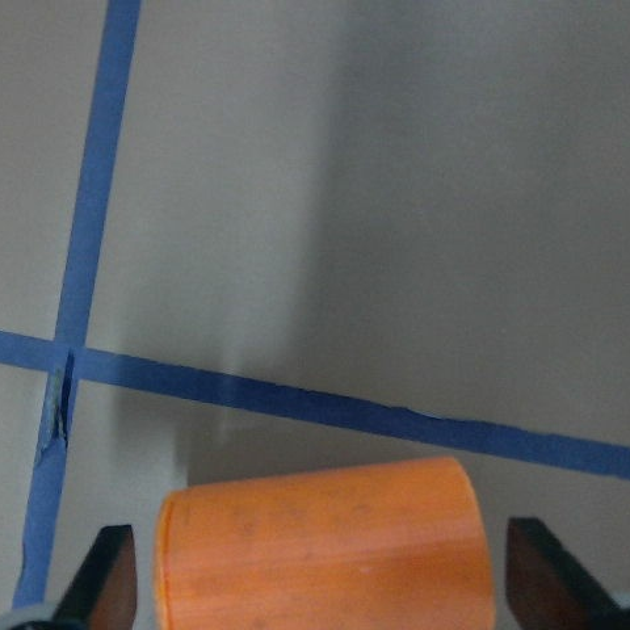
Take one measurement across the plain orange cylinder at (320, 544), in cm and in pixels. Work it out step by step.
Real size ≈ 7.9 cm
Edges: (155, 544), (486, 544)
Size in the image = 486 − 155 = 331 px
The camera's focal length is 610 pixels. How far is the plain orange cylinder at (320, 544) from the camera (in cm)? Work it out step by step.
Depth = focal length × real size / size in the image = 610 × 7.9 / 331 = 14.6 cm
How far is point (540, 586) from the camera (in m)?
0.126
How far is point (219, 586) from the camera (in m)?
0.144
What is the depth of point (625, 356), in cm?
18.1
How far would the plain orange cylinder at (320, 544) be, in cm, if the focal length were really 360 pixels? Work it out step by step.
Depth = focal length × real size / size in the image = 360 × 7.9 / 331 = 8.6 cm
